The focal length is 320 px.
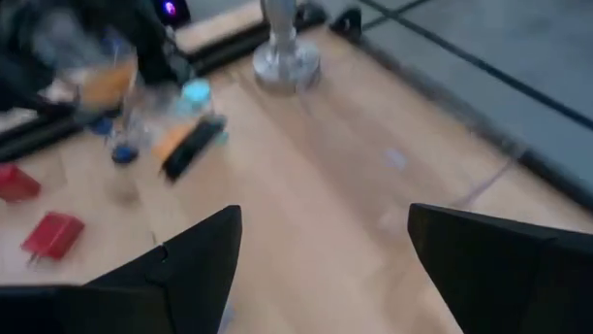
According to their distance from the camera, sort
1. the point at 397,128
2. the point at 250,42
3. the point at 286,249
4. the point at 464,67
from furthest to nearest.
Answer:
the point at 464,67 → the point at 250,42 → the point at 397,128 → the point at 286,249

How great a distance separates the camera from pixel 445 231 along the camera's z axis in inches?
3.34

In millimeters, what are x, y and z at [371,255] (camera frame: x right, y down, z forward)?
(93, 110, 390)

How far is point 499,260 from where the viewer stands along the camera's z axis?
0.065m

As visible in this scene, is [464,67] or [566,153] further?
[464,67]

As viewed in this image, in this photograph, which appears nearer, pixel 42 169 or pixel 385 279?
pixel 385 279

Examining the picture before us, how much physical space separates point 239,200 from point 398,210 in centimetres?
22.1

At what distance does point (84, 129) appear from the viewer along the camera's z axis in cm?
56.9

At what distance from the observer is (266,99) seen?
570 millimetres

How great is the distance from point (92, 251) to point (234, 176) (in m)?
0.215

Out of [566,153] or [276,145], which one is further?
[566,153]

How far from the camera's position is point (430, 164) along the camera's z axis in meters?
0.459

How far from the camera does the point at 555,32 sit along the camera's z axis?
2.028 metres

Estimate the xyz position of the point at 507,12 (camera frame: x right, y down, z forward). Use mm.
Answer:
(1496, -1097, 2201)

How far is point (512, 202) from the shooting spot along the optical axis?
41.2 cm

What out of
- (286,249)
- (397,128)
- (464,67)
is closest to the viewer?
(286,249)

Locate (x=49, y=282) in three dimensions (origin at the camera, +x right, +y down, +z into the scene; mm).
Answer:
(-320, 149, 408)

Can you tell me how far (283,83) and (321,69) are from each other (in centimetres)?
9.4

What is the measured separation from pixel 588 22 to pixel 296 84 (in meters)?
2.560

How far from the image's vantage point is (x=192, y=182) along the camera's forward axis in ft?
1.574

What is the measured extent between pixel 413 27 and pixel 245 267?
7.459 ft

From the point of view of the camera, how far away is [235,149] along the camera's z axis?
0.509m

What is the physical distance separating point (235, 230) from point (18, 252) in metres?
0.509
